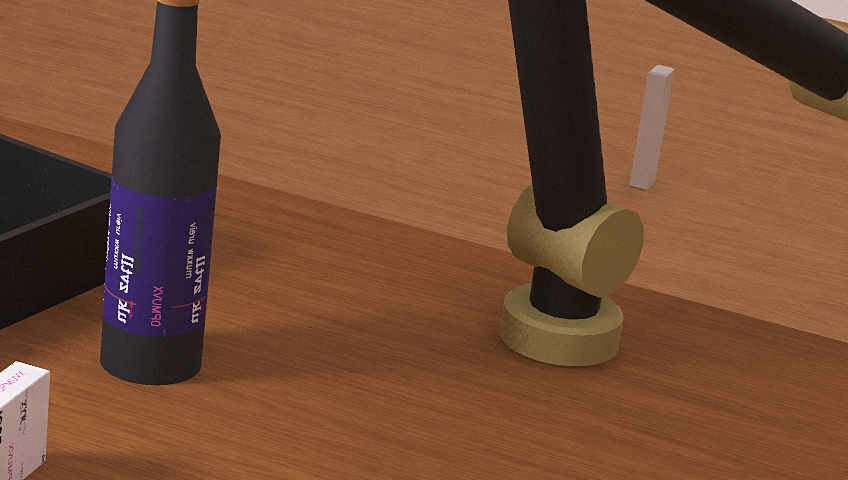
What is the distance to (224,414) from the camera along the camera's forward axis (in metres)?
1.51

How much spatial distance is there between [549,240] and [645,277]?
7.821 feet

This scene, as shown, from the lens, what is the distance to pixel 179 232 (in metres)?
1.50

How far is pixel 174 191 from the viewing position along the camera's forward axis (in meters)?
1.49

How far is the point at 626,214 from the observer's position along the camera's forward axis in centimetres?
162.6

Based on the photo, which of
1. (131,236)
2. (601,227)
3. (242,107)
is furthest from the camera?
(242,107)

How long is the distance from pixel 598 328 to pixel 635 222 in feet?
0.29

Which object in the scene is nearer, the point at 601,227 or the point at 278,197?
the point at 601,227

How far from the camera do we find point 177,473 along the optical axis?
1428 millimetres

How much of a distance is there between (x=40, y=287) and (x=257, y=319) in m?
0.17

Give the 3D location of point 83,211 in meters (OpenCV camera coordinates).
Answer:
(-0.267, -0.022, 1.643)

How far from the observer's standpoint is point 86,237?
1657mm

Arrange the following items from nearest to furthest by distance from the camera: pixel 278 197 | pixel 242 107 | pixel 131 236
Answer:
pixel 131 236 → pixel 278 197 → pixel 242 107

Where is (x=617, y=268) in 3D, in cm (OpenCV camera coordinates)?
(15.2, 2.2, 164.3)

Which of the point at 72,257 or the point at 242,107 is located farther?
the point at 242,107

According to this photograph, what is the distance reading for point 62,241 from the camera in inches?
64.23

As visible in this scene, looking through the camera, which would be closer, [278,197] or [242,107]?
[278,197]

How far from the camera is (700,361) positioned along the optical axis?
1693mm

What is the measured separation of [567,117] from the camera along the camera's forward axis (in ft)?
5.11

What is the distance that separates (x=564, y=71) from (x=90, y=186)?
42.9cm

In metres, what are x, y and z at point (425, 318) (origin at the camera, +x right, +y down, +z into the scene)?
(0.001, 0.064, 1.707)

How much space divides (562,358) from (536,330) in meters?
0.03

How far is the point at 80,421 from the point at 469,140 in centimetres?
314.1
